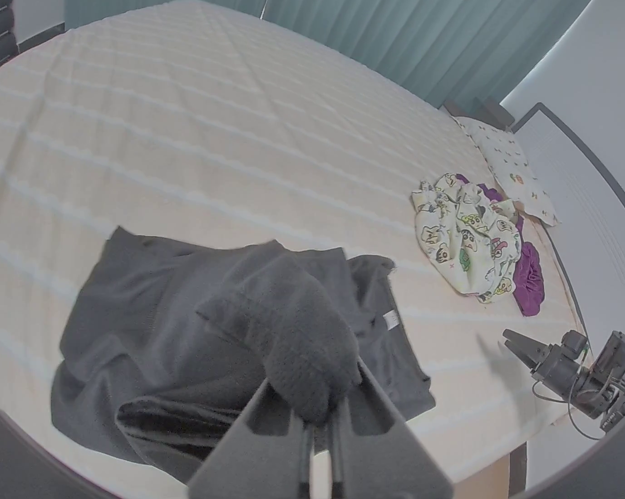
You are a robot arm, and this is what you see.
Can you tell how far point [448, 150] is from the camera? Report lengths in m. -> 0.732 m
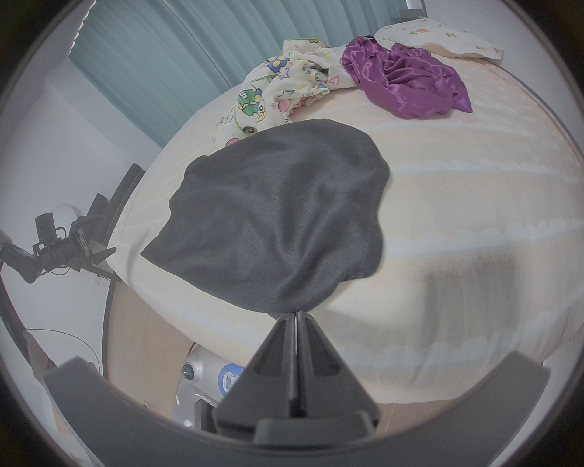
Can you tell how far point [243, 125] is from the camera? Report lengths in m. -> 0.213 m
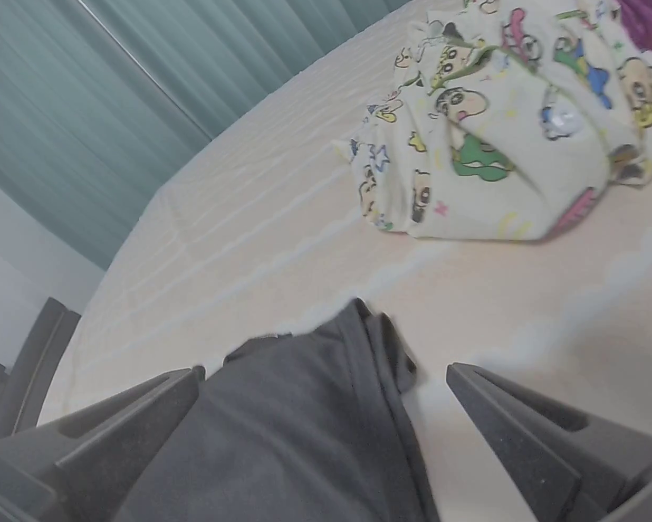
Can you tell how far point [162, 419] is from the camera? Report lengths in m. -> 0.068 m
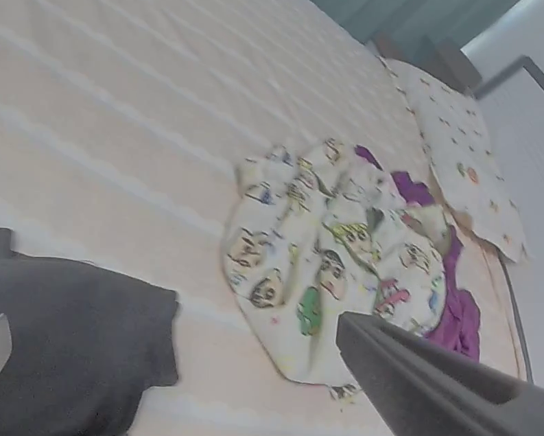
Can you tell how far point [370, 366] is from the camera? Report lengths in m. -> 0.091 m
